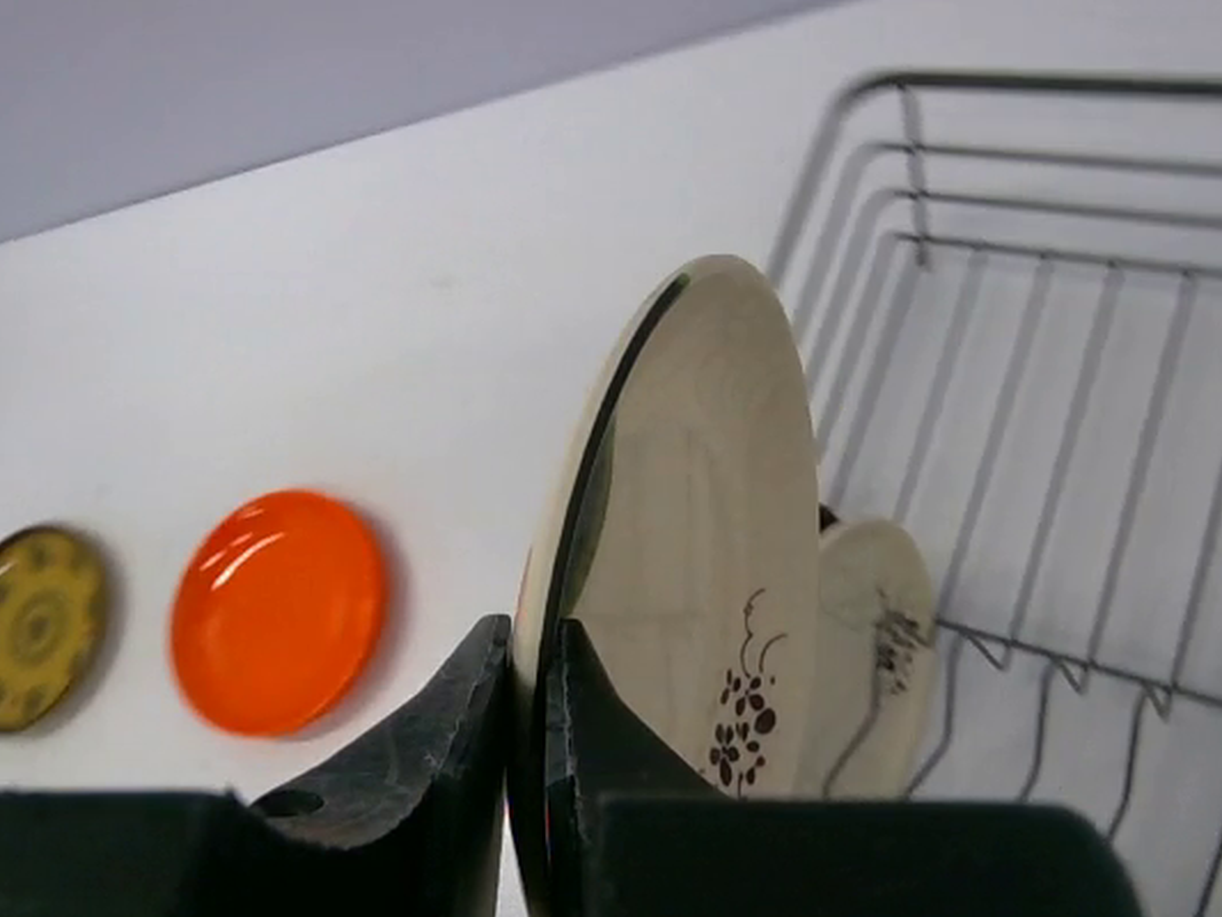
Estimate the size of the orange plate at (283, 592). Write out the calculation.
Physical span ≈ 14.9 cm
Opposite edges: (223, 725), (334, 501)
Apparent span = √((334 − 223)² + (725 − 501)²) = 250 px
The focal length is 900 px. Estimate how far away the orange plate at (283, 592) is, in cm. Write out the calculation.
Depth = focal length × physical span / apparent span = 900 × 14.9 / 250 = 53.6 cm
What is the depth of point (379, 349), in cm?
59.9
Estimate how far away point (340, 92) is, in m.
0.641
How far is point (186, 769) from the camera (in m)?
0.548
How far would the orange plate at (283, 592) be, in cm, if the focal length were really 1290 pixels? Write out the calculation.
Depth = focal length × physical span / apparent span = 1290 × 14.9 / 250 = 76.9 cm
